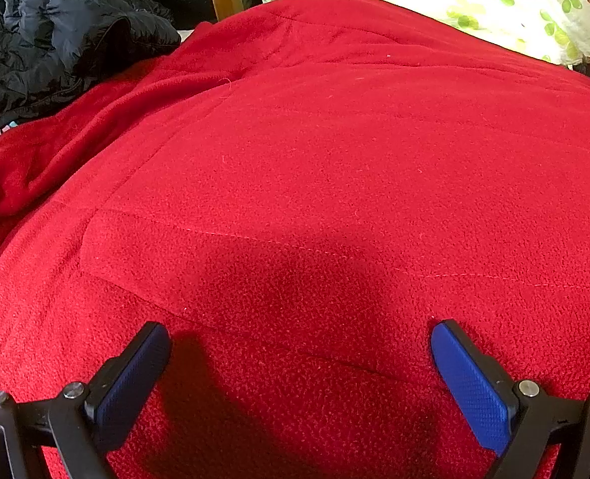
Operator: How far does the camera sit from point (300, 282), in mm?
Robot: 129 mm.
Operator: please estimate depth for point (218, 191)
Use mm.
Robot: 183 mm.
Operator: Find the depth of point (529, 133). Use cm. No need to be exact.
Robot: 18 cm.
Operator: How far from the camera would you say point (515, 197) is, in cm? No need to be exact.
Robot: 14 cm.
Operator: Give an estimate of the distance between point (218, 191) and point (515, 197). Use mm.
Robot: 176 mm.
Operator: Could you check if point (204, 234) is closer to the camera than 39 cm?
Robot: Yes.
